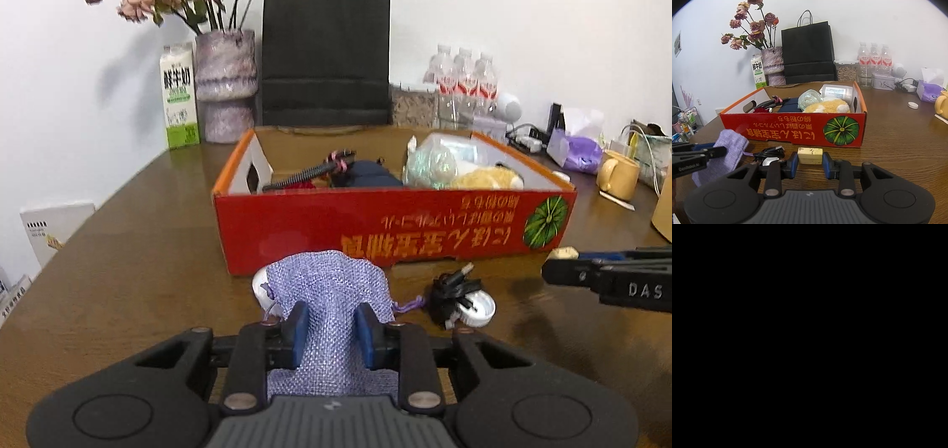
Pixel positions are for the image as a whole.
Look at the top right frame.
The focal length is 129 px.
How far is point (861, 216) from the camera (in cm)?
3.9
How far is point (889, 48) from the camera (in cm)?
50.2
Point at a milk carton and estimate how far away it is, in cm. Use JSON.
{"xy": [759, 72], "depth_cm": 68.2}
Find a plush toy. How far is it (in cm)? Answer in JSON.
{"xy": [827, 106], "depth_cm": 25.5}
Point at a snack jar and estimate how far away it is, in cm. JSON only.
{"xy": [846, 70], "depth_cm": 55.0}
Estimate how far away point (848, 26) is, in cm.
51.0
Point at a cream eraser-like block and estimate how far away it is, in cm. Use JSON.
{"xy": [810, 155], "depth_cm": 14.2}
